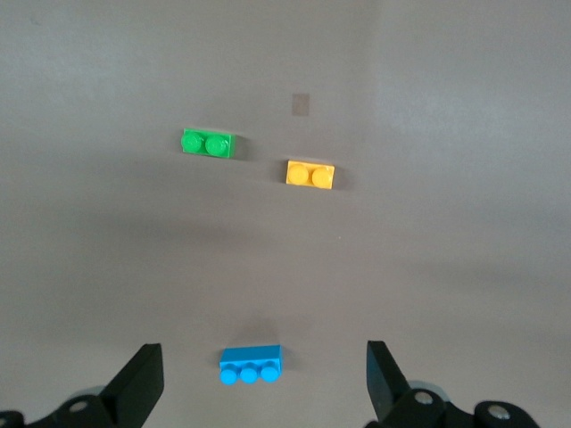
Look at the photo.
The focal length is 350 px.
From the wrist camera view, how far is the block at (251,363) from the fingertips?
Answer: Roughly 16.0 in.
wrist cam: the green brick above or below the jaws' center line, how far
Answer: About 5.3 in up.
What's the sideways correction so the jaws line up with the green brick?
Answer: Something like 4.2 in left.
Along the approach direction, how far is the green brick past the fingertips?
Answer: The green brick: 11.4 in.
